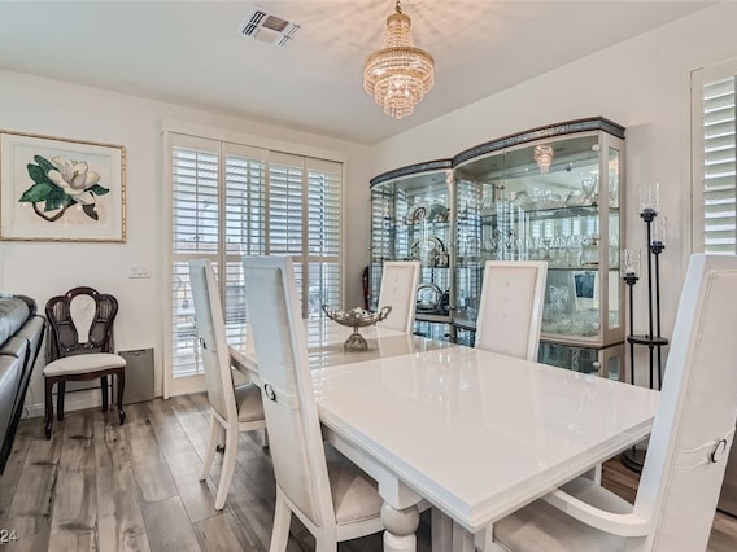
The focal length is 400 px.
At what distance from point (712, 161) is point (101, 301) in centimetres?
436

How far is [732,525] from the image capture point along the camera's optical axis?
1864 millimetres

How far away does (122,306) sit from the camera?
342cm

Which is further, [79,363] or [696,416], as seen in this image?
[79,363]

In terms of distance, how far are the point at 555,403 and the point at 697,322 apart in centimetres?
56

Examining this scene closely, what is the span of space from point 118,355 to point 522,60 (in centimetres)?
386

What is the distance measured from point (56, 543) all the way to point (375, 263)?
3438 mm

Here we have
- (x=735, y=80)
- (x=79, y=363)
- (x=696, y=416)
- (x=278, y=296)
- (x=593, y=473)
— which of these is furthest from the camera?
(x=79, y=363)

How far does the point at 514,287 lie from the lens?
83.8 inches

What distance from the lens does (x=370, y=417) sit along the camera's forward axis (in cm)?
115

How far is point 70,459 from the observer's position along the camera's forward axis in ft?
7.79

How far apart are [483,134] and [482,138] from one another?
0.03m

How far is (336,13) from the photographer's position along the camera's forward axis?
7.34 ft

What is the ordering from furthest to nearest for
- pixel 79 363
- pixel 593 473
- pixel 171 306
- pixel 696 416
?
1. pixel 171 306
2. pixel 79 363
3. pixel 593 473
4. pixel 696 416

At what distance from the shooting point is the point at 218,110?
3767mm

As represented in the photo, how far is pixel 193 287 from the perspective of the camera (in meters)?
2.04

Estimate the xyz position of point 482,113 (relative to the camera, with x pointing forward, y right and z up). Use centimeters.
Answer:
(356, 101, 145)

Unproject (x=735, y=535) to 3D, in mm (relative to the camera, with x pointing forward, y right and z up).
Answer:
(1787, 1610, -1145)

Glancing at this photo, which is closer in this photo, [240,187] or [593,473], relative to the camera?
[593,473]

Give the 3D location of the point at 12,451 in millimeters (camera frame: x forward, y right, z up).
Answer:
(2448, -2247, -1108)

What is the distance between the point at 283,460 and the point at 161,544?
0.86 meters

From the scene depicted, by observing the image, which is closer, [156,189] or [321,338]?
[321,338]

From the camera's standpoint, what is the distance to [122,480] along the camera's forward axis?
2.14 metres
